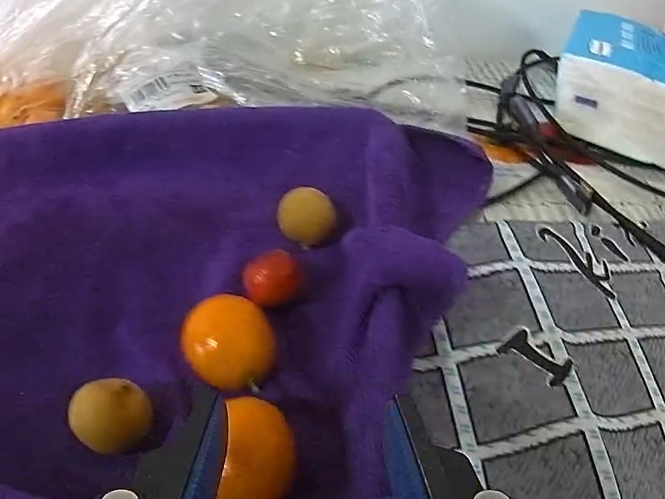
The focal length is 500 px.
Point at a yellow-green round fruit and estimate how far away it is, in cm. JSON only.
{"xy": [110, 415], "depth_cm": 14.8}
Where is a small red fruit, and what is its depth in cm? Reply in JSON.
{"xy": [273, 277], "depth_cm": 18.4}
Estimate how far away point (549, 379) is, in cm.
16.1
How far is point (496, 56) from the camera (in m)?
0.371
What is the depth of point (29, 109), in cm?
29.8
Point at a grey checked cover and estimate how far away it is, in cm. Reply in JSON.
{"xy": [620, 378], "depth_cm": 16.3}
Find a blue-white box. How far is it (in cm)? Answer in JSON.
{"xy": [624, 87], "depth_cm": 23.7}
